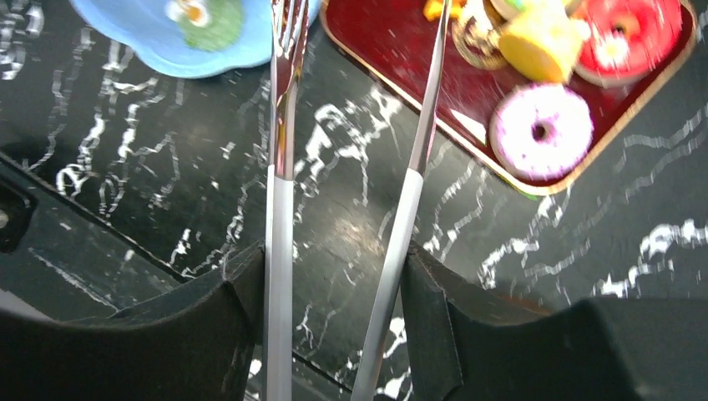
Between the donut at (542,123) and the image centre, which has the larger pixel x-coordinate, the centre or the object?
=> the object
Does the left side of the frame lie nearer to the donut than the right side does?
=> no
